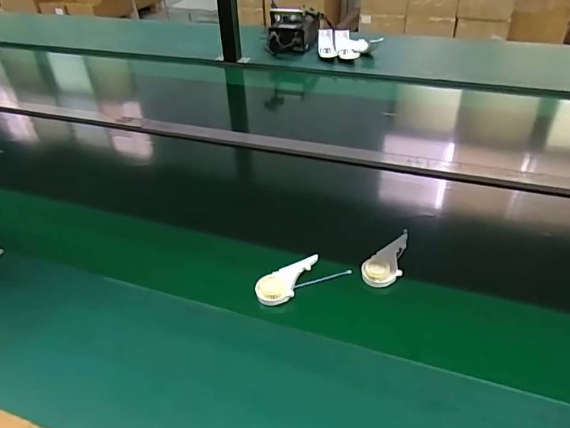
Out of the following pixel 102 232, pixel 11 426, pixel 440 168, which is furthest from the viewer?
pixel 440 168

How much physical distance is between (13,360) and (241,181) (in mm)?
1014

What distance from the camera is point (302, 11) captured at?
1248mm

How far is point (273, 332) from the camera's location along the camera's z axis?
0.50m

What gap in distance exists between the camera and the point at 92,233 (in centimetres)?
67.2

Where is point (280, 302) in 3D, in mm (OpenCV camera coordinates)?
(-6, 111, 558)

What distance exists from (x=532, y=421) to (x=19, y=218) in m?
0.73

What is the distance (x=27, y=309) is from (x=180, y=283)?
0.21m

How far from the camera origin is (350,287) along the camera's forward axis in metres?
0.59

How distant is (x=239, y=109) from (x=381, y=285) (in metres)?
0.92

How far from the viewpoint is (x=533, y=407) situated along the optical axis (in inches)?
16.86

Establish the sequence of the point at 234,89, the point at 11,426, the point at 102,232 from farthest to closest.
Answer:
1. the point at 234,89
2. the point at 102,232
3. the point at 11,426

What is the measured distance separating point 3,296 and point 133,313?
18.4 centimetres

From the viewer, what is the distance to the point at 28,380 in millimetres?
480

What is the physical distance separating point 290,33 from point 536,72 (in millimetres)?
1180

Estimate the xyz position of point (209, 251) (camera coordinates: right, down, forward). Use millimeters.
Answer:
(-125, 62, 732)

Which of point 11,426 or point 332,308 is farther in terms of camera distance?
point 332,308

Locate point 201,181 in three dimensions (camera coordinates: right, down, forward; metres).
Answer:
(-0.246, -0.095, 1.307)

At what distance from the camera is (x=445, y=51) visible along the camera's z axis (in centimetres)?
204.4

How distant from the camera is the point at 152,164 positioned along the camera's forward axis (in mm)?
1196

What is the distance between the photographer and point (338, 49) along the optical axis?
1267 millimetres

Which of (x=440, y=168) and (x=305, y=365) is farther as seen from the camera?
(x=440, y=168)

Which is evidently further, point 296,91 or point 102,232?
point 296,91
